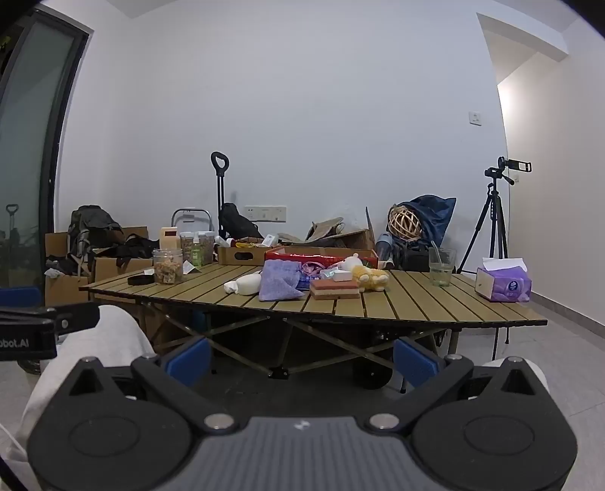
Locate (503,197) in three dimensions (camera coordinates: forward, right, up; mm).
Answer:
(1356, 1219, 458)

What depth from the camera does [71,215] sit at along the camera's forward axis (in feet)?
4.735

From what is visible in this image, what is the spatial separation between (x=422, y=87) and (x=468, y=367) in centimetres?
182.4

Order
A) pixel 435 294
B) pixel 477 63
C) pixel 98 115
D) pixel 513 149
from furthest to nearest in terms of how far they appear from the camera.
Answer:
pixel 513 149
pixel 98 115
pixel 477 63
pixel 435 294

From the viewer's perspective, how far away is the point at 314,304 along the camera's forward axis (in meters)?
0.554

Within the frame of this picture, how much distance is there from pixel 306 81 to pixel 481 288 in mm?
1502

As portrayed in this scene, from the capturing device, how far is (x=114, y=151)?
1.630m

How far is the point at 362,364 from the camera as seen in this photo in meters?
1.050

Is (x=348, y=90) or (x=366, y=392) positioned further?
(x=348, y=90)

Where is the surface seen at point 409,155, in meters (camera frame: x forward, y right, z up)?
(1.418, 0.601, 0.665)

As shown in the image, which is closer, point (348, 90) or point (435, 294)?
point (435, 294)

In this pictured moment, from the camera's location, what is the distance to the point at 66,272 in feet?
3.982

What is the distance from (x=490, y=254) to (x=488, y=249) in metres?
0.300

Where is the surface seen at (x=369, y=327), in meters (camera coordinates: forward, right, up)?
(0.553, 0.133, -0.111)

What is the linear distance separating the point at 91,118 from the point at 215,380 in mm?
2152

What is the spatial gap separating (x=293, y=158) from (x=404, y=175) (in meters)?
0.633

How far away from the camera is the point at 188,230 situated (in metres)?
1.667

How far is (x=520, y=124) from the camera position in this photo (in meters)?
2.002

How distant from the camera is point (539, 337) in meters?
1.349

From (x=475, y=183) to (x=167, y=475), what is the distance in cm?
179.2

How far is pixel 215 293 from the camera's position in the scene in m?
0.627

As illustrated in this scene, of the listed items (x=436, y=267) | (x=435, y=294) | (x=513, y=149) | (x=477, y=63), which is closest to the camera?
(x=435, y=294)
